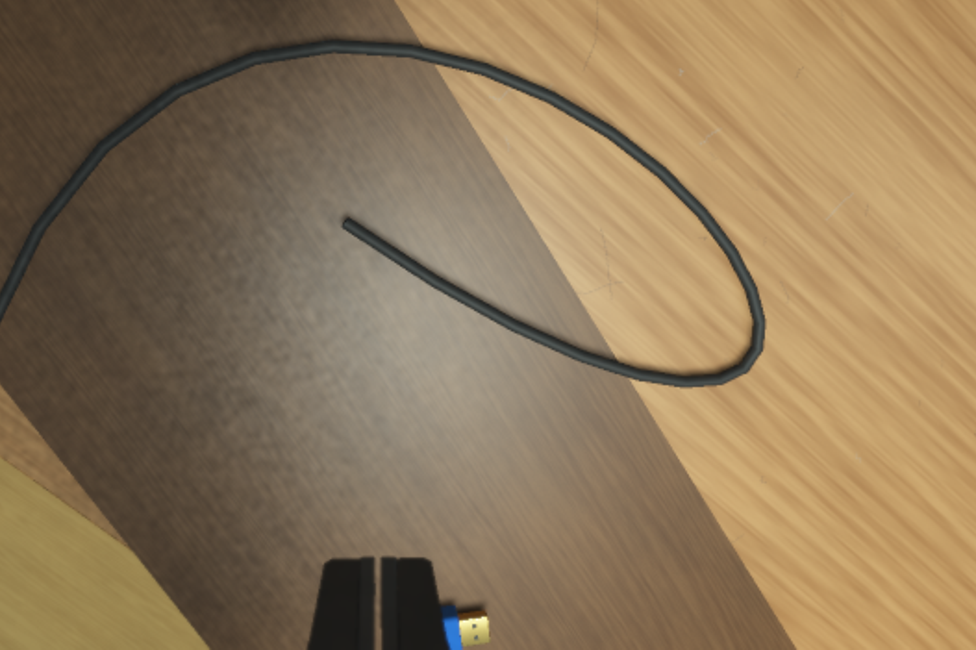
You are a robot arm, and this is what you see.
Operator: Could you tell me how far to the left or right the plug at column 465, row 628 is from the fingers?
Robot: right by 35 millimeters
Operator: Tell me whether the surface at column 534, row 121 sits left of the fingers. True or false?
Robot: false
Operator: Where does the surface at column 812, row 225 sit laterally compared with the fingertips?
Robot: right by 169 millimeters
